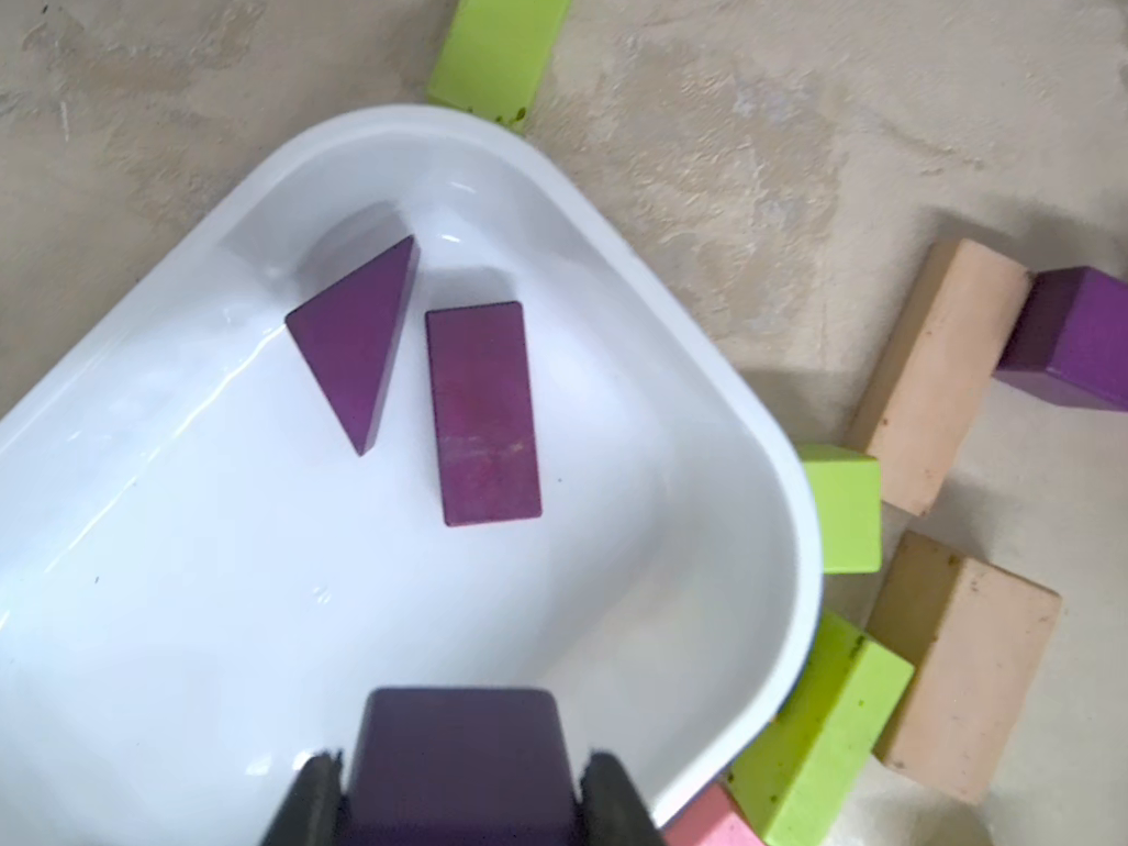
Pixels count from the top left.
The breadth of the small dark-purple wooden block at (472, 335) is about 2.7 cm.
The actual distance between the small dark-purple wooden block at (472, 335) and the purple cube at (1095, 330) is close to 16.7 cm.
